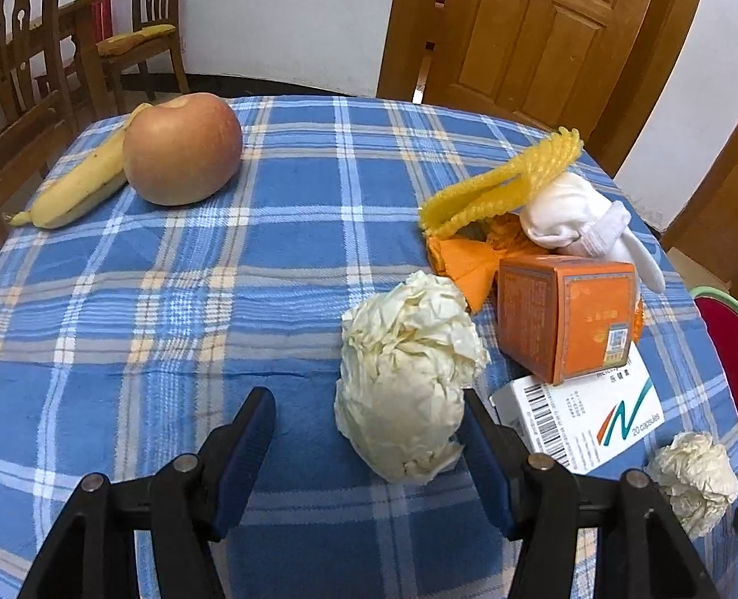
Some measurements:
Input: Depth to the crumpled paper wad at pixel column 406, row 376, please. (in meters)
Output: Around 0.094 m
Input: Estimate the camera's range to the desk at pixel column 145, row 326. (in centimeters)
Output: Around 13.6 cm
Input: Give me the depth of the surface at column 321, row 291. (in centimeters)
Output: Around 16.1 cm
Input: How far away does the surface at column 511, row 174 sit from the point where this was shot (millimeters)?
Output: Around 128 mm
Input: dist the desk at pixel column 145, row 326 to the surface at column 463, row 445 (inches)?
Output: Around 5.6 in
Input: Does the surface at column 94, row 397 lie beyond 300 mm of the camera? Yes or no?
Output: No
